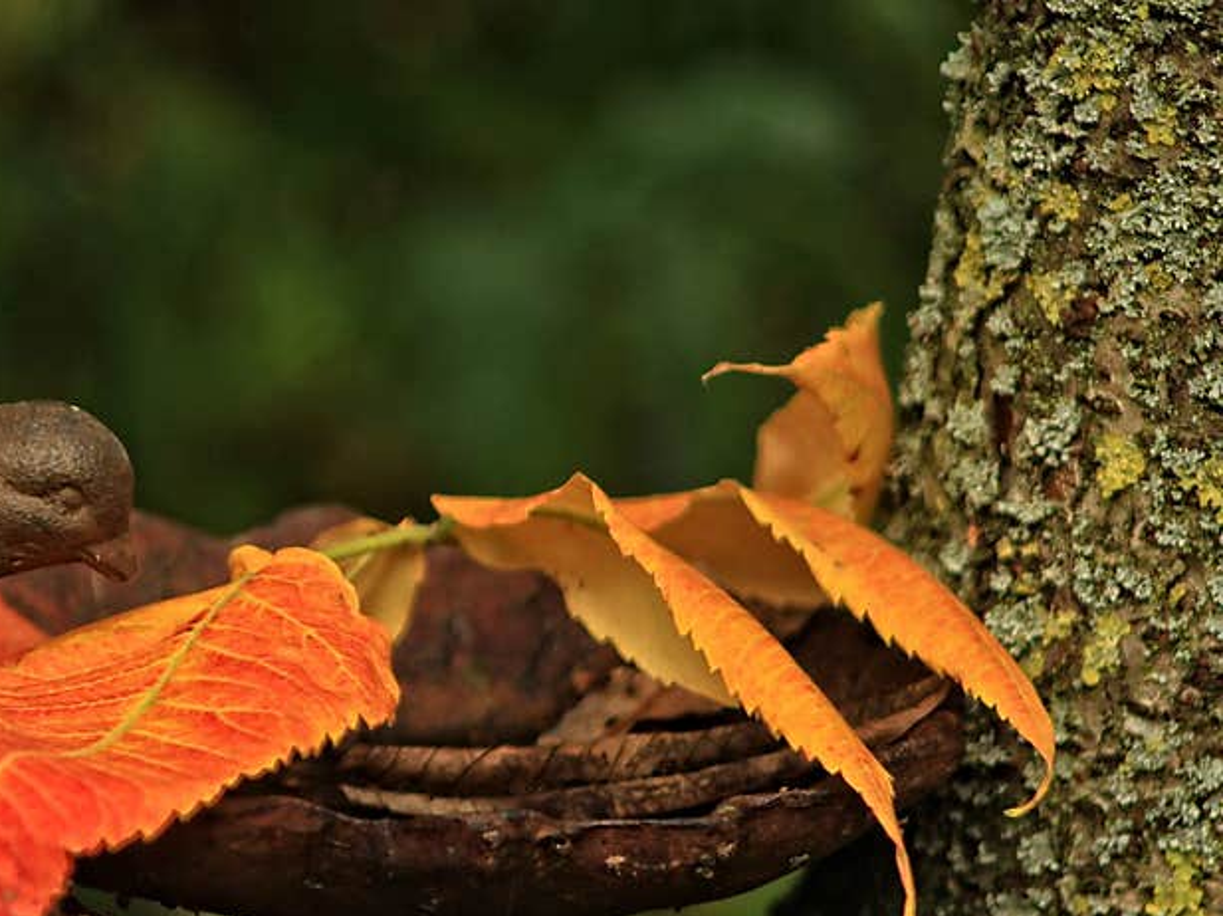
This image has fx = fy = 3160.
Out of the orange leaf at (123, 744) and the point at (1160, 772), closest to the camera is the orange leaf at (123, 744).
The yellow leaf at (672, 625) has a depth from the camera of 49 centimeters.
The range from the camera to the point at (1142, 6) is 49 centimeters.
